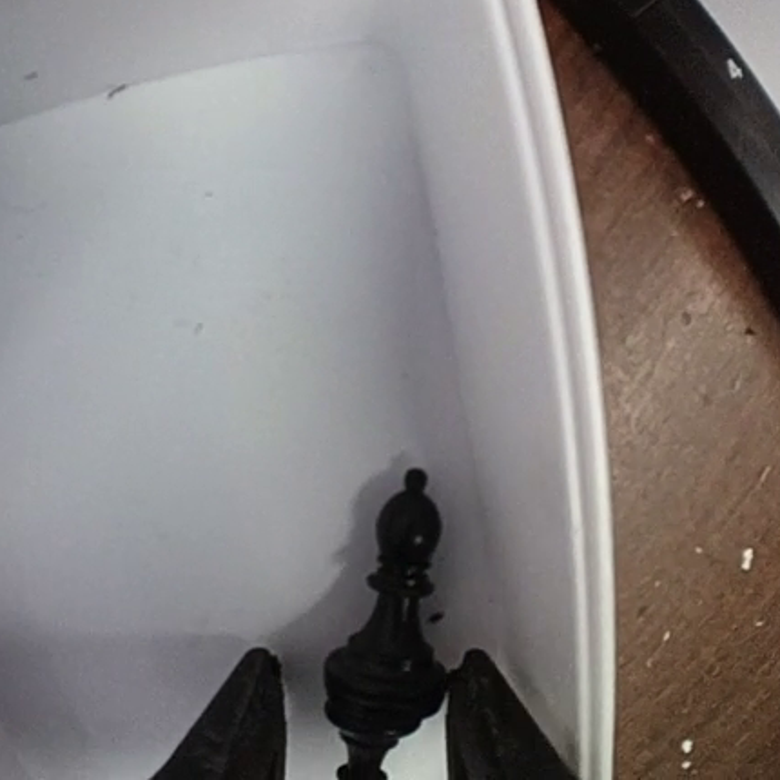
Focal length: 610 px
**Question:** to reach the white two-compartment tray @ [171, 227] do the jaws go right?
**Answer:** No.

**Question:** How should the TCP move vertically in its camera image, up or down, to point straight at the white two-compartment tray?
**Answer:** Up.

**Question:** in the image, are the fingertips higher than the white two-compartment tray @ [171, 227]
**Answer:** No.

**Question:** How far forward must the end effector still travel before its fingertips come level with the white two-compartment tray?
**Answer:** 0.9 in.

